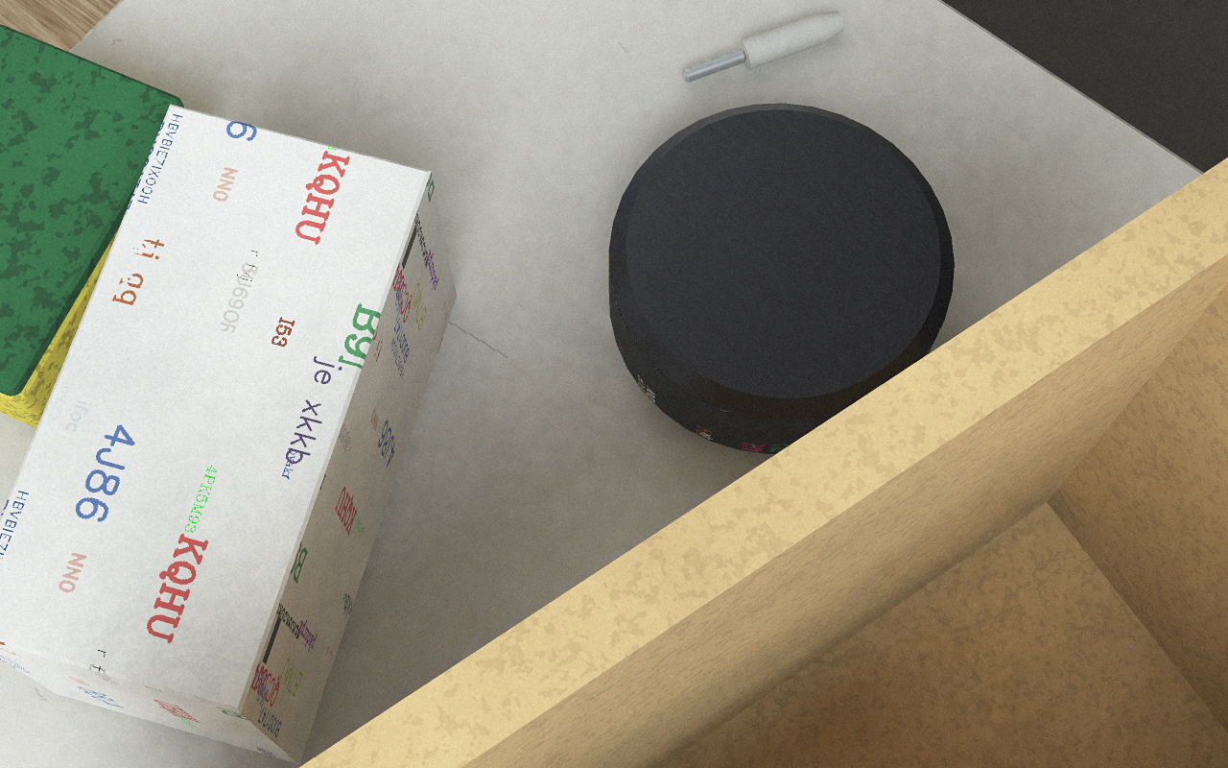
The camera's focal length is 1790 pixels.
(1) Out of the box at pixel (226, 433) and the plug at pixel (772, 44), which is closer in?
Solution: Of the box at pixel (226, 433) and the plug at pixel (772, 44), the one in front from the camera's view is the box.
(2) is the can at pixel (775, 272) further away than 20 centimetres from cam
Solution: yes
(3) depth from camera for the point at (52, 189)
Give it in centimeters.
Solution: The distance between the lens and the point at (52, 189) is 44 centimetres.
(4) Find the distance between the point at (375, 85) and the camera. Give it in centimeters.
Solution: The point at (375, 85) has a depth from the camera of 49 centimetres.
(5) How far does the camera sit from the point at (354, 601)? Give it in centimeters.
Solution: The distance between the lens and the point at (354, 601) is 44 centimetres.
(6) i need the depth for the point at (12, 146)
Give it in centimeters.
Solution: The point at (12, 146) is at a depth of 45 centimetres.
